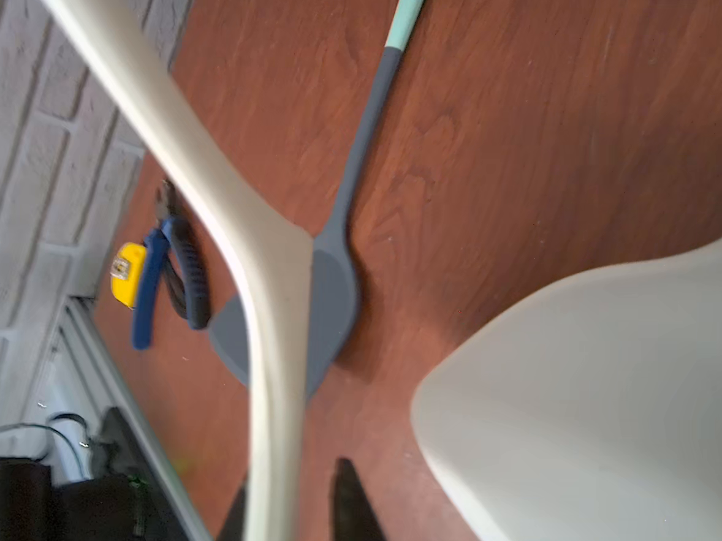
Operator: How close are the fingertips to the teal handle @ (412, 8), distance-wise?
[1] 46.3 cm [2] 89.5 cm [3] 24.0 cm
Robot: 3
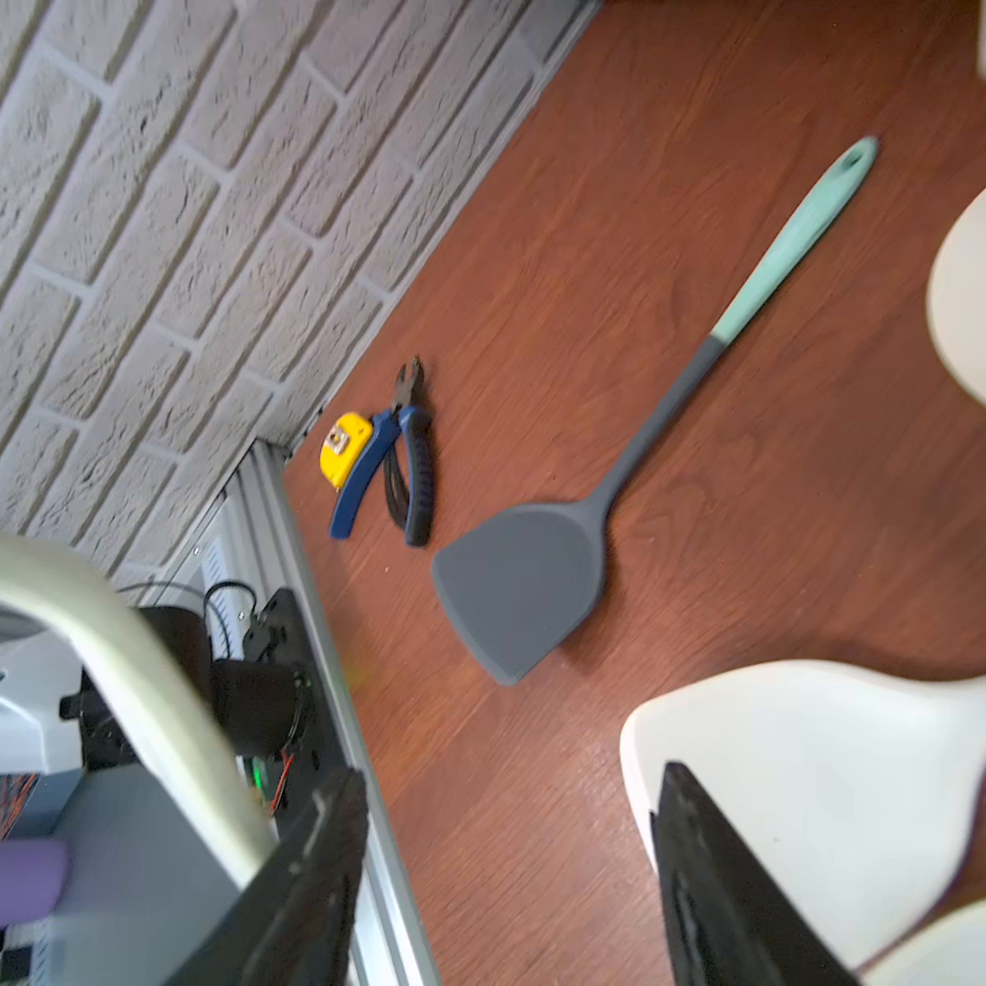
Operator: How close are the fingertips to the teal handle @ (838, 182), distance-wise?
[1] 55.5 cm [2] 182.6 cm [3] 30.6 cm [4] 100.7 cm
Robot: 3
